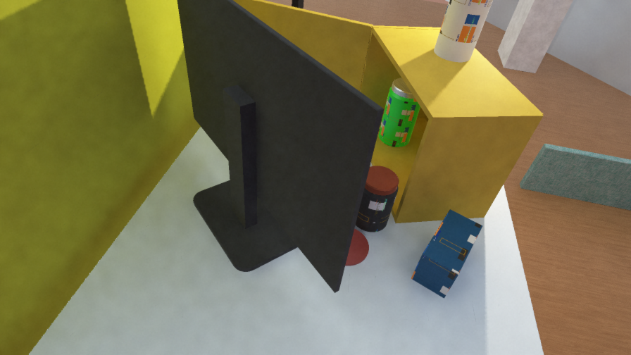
Prompt: The box at (446, 253) from the jar at (377, 198), distance? [inches]
Response: 5.8 in.

Prompt: Could you figure out which of the box at (446, 253) and the monitor at (276, 141) is farther away?
Response: The box.

Prompt: Guess how far the jar at (377, 198) is from the lens. [inches]
Response: 27.4 in.

Prompt: Tell me the distance between the camera and the surface at (418, 127). [inches]
Response: 40.7 in.

Prompt: From the camera's viewpoint, is the surface at (525, 160) closer in than the surface at (164, 209)?
Response: No.

Prompt: What's the range from the camera to the surface at (122, 63)? [inches]
Response: 26.5 in.

Prompt: How far are the surface at (367, 241) and the monitor at (276, 141) from each other? [inches]
Response: 11.9 in.

Prompt: The surface at (367, 241) is less than 40 in from camera, true?
Response: Yes.

